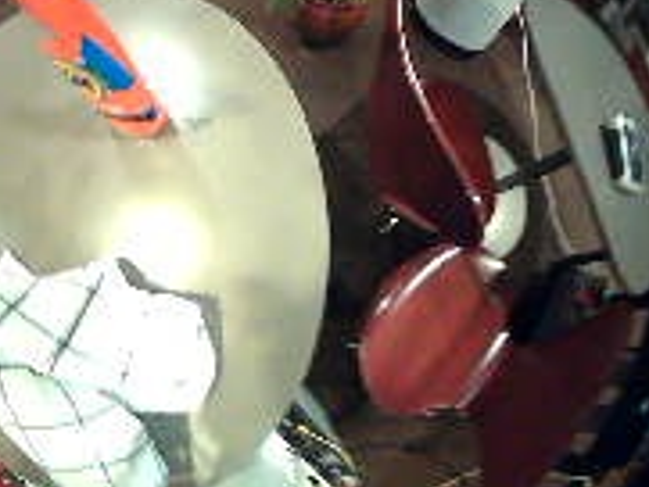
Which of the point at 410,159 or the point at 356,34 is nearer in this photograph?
the point at 410,159

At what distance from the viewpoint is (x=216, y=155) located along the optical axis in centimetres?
28.5

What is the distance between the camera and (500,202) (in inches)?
44.45

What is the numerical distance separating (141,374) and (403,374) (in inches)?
25.72

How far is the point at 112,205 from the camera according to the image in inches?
10.08

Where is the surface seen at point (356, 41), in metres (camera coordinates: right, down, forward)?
(0.234, -1.086, 1.242)

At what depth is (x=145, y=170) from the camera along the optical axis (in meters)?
0.266

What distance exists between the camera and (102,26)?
109 millimetres

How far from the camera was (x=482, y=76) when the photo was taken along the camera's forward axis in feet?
4.546

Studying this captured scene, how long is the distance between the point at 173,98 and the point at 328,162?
0.915 m

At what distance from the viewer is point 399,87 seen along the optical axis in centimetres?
36.8

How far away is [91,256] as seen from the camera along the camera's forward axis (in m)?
0.248

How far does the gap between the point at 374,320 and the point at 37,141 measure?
771 mm

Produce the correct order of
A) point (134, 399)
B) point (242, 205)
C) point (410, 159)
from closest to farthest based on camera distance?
point (134, 399), point (242, 205), point (410, 159)

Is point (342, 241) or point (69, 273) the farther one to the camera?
point (342, 241)

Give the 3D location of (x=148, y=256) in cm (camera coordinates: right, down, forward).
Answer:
(-19.0, 2.4, 26.5)

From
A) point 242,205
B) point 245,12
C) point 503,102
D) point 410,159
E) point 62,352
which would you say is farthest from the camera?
point 503,102

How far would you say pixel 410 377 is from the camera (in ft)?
2.303

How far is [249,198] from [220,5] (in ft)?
5.367

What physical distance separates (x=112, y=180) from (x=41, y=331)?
194 mm

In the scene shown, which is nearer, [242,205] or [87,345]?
[87,345]

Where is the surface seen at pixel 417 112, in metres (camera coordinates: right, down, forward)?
(0.135, -0.169, 0.341)

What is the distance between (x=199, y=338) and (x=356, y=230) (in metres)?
0.962
